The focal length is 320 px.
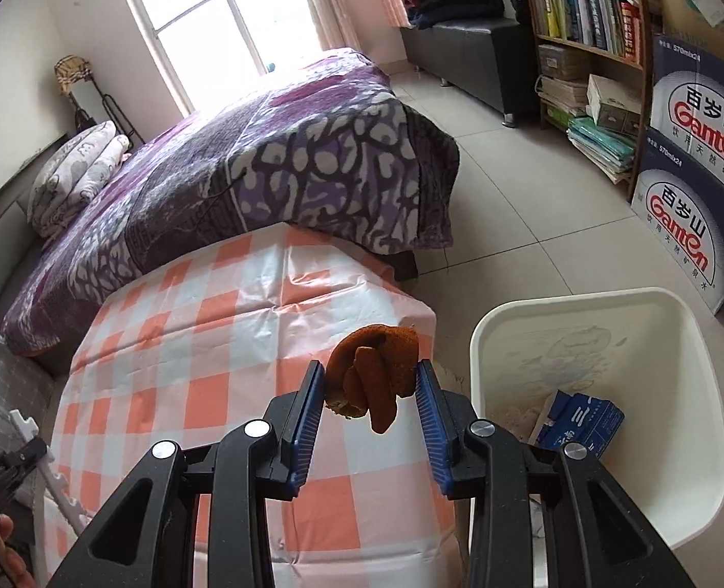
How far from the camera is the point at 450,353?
508 mm

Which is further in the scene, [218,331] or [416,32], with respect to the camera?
[416,32]

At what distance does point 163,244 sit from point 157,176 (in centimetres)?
20.8

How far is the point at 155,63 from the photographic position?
61.04 inches

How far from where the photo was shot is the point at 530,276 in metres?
0.549

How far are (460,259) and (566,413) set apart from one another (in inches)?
15.40

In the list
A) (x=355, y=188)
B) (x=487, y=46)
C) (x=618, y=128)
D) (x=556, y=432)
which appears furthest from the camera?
(x=487, y=46)

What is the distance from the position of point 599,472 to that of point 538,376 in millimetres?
304

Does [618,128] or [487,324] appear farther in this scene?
[618,128]

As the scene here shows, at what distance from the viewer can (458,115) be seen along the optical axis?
1105 mm

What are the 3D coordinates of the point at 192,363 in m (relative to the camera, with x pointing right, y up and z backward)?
(-0.183, -0.074, -0.300)

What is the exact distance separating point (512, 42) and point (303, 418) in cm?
111.8

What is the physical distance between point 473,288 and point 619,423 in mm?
369

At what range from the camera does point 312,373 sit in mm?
106

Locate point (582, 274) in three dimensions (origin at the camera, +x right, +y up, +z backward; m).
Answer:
(0.433, 0.039, -0.512)

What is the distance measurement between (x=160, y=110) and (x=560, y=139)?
2.728 metres

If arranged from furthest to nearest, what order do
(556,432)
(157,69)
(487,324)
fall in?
(157,69)
(556,432)
(487,324)

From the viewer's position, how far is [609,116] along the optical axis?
0.489 meters

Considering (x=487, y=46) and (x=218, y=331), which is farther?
(x=487, y=46)

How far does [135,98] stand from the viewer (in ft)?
5.566

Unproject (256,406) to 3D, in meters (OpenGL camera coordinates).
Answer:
(-0.091, -0.096, -0.249)

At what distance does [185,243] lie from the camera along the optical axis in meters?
0.467

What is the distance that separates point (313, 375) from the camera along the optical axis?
10.5 cm
